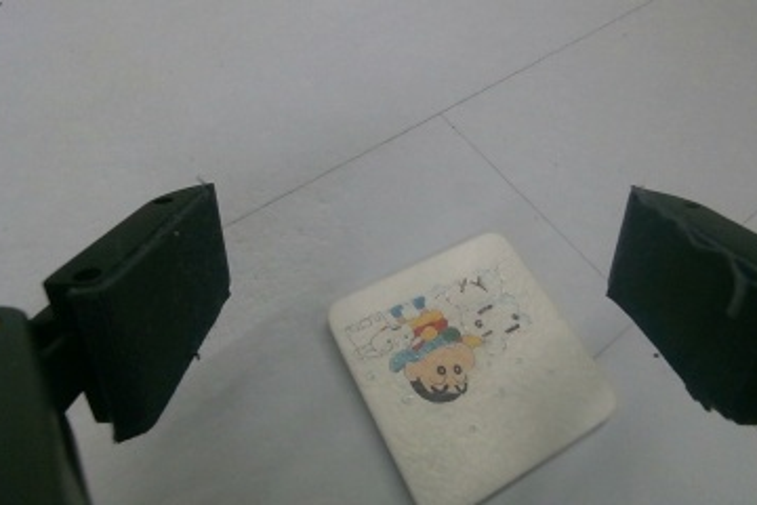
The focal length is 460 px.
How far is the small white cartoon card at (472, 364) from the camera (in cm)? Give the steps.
True size ≈ 5.9 cm
Edges: (421, 263), (525, 470)
Size in pixels = √((525 − 421)² + (470 − 263)²) = 232 px
Depth = focal length × true size / size in pixels = 460 × 5.9 / 232 = 11.7 cm
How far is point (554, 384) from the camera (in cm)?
11.8
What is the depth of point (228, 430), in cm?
11.2
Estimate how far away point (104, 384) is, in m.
0.07
